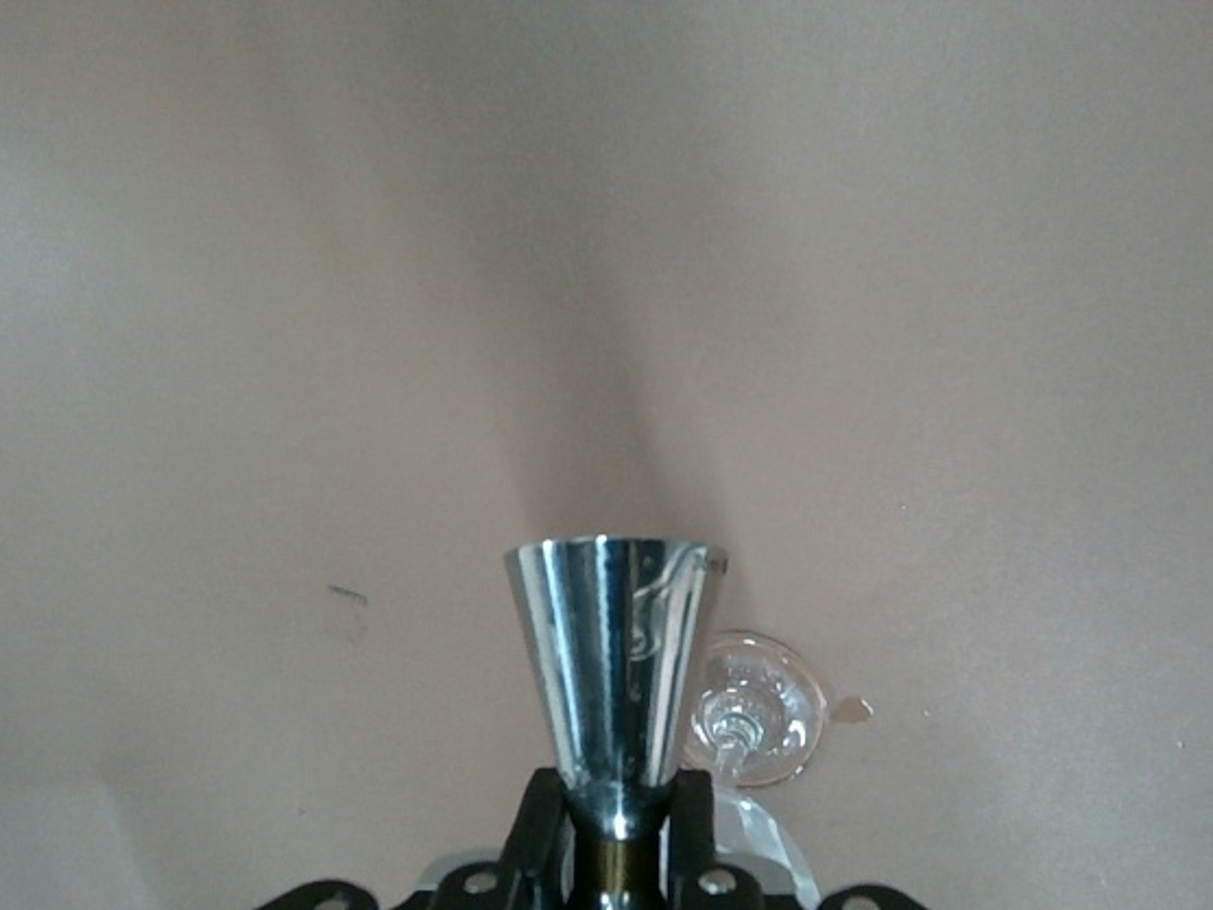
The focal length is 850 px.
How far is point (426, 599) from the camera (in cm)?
37.0
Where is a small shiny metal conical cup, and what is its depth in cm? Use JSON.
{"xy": [614, 609], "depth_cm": 13.9}
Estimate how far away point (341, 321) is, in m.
0.35
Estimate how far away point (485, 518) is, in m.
0.36
